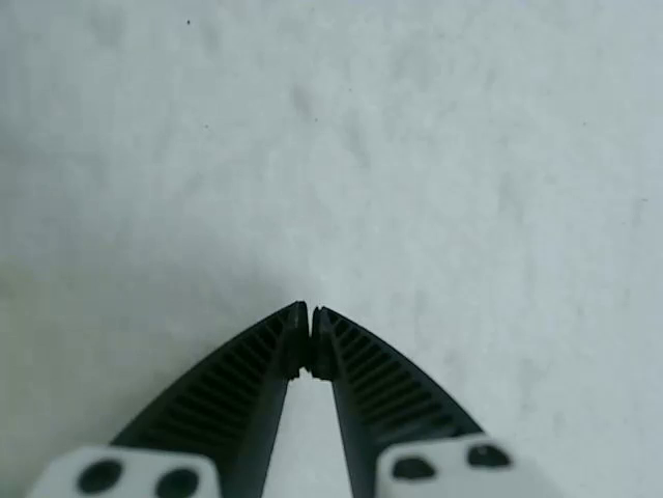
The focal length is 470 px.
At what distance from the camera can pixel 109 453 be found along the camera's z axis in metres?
0.077

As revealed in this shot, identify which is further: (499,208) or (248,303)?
(499,208)

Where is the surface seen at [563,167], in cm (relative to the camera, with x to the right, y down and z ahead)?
(8.3, -3.1, 17.6)

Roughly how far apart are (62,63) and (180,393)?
97 millimetres

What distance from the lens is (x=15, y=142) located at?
0.124 meters

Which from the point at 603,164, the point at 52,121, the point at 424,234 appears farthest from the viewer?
the point at 603,164

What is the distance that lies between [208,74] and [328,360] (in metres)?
0.090

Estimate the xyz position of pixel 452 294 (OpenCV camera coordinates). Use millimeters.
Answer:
(38, 15, 160)

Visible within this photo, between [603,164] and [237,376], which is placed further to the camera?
[603,164]

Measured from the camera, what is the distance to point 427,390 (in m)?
0.096

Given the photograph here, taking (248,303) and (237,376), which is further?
(248,303)

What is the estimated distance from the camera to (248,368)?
10.3 cm

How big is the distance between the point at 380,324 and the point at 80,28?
12.3 cm

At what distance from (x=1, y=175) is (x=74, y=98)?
0.028 m

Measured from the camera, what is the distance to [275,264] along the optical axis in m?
0.142

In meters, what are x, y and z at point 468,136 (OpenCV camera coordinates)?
(0.043, -0.039, 0.161)

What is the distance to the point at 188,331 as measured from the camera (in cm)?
13.4

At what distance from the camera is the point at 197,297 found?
0.444ft

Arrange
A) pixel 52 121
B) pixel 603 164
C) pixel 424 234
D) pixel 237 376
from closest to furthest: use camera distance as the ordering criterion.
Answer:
pixel 237 376 → pixel 52 121 → pixel 424 234 → pixel 603 164

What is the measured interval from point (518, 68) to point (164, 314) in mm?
146

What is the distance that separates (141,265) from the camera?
0.131 meters

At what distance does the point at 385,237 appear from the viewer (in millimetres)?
152

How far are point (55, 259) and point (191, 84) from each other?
6.2cm
